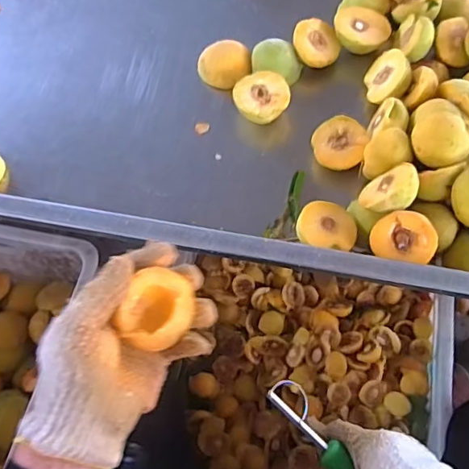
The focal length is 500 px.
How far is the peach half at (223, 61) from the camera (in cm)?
63.3
